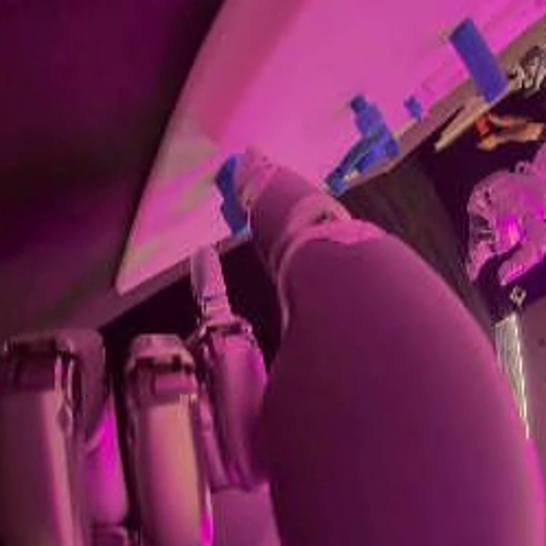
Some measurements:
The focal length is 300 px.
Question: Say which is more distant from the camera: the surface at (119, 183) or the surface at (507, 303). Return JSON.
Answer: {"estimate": "surface at (507, 303)"}

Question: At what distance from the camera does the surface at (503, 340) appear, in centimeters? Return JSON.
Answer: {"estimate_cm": 196.2}

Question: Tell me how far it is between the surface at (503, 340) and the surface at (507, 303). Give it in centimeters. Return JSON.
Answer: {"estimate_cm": 29.8}

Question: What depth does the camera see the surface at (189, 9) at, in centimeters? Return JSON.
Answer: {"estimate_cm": 6.8}

